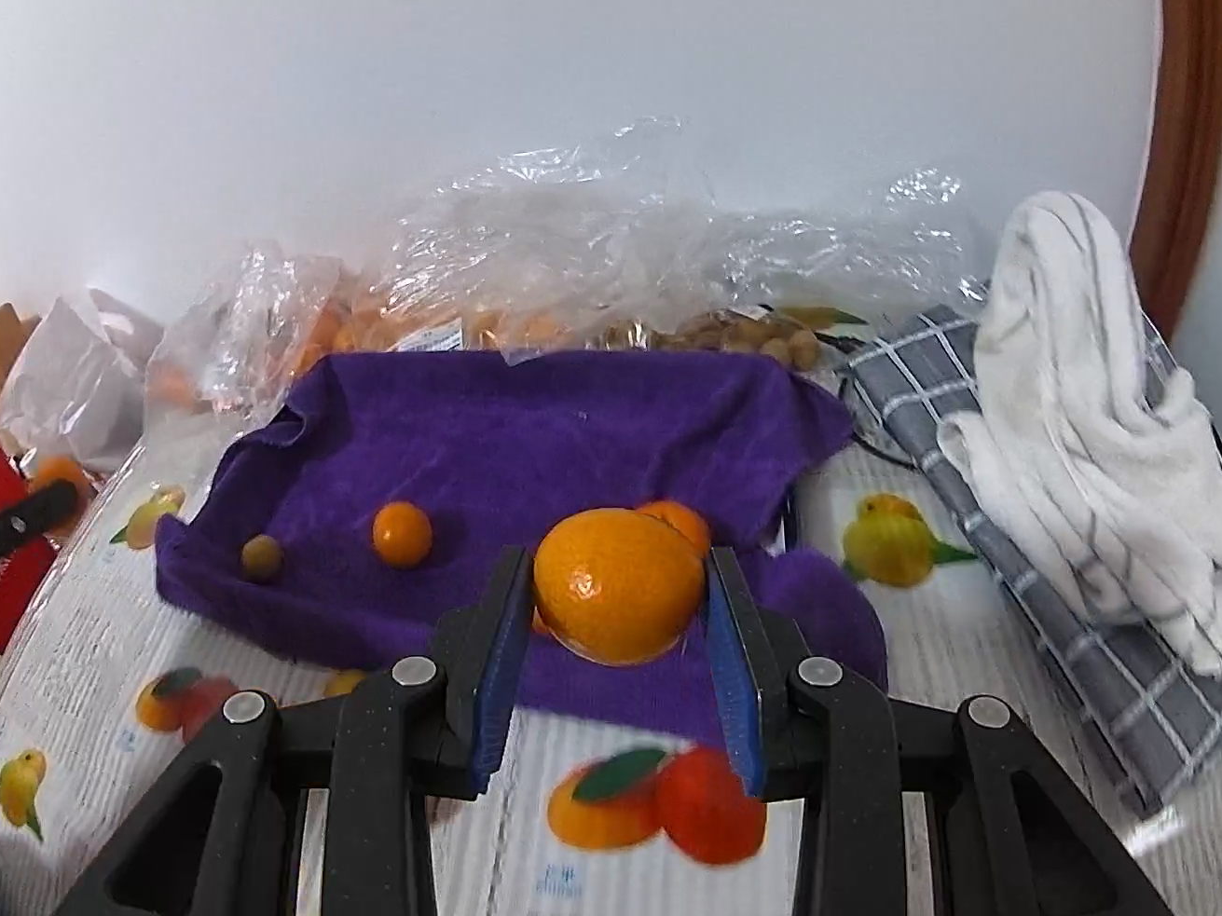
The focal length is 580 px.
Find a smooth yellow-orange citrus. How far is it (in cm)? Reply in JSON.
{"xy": [617, 580], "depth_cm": 10.5}
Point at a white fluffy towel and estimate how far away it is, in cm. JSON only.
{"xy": [1058, 483], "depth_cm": 21.1}
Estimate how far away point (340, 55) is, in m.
0.354
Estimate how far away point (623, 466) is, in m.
0.320
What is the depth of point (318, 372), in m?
0.381
